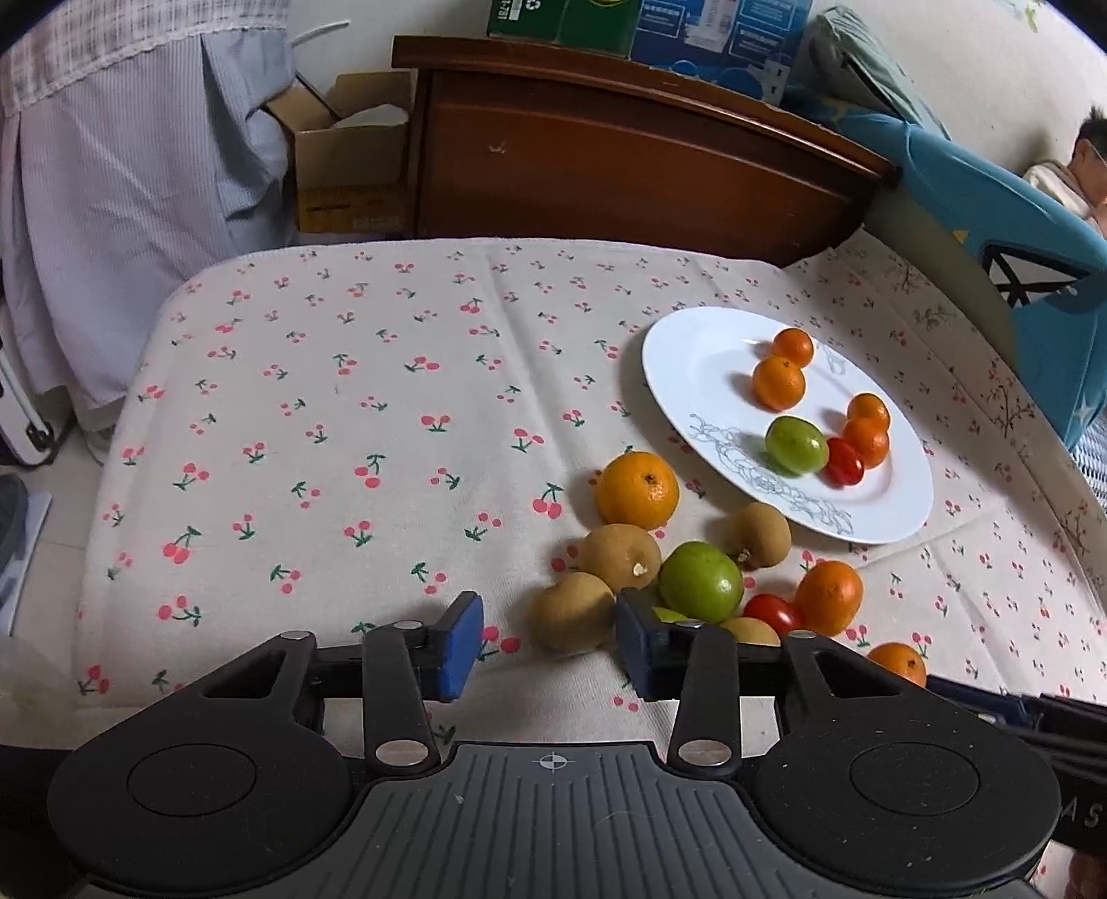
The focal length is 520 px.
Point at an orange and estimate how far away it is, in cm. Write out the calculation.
Location: (636, 488)
Edge pixels: (597, 482), (678, 496)
Apparent size = √((678 − 597)² + (496 − 482)²) = 82 px
Real size ≈ 3.4 cm
Depth = focal length × real size / apparent size = 520 × 3.4 / 82 = 21.6 cm
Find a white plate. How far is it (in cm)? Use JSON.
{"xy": [701, 357], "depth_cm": 30.7}
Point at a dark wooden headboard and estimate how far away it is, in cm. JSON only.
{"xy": [528, 138], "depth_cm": 36.3}
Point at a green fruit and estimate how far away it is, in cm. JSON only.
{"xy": [701, 579], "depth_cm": 17.6}
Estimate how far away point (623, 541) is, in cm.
18.1
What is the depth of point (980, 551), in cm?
25.0
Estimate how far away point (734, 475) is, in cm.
22.8
